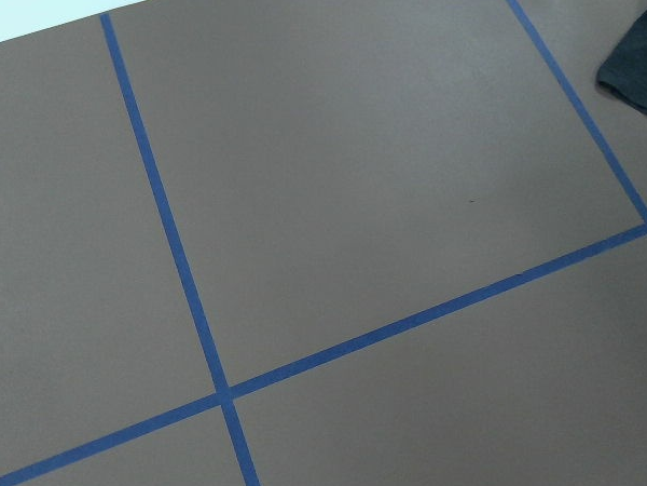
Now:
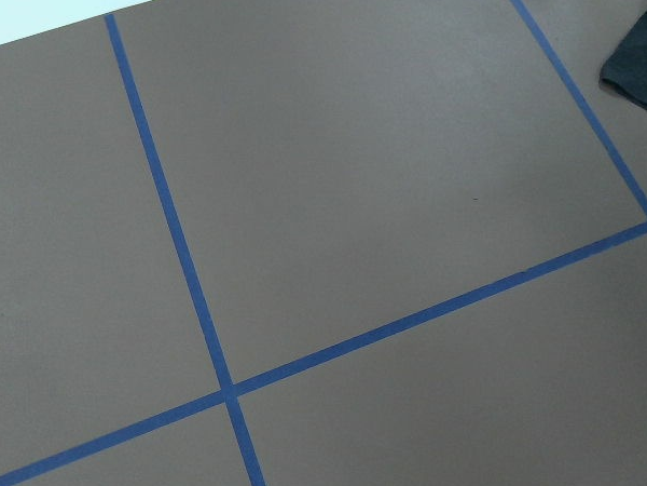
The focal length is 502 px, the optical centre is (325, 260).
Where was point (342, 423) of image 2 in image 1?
[338, 426]
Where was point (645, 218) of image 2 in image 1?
[641, 221]
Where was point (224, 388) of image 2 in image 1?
[220, 390]
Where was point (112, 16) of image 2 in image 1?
[107, 16]
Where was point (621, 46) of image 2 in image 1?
[617, 49]
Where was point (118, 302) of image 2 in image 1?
[112, 304]
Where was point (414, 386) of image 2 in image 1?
[410, 388]
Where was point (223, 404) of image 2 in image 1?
[219, 407]
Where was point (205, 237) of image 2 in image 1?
[201, 238]
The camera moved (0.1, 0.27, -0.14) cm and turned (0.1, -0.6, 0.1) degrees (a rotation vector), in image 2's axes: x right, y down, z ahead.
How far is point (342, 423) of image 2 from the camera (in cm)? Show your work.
Match in image 1: (338, 426)
Lens distortion: small
Without the rotation = (338, 426) rotated by (-0.1, 0.6, -0.1) degrees = (344, 427)
Shift in y = 427 - 423 = 4 px, too small to triangulate
Depth by eye ~ 39.3 cm
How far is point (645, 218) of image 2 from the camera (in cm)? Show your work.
Match in image 1: (641, 221)
Lens distortion: small
Without the rotation = (641, 221) rotated by (-0.1, 0.6, -0.1) degrees = (648, 221)
Shift in x = 648 - 645 = 3 px, too small to triangulate
Depth by eye ~ 45.0 cm
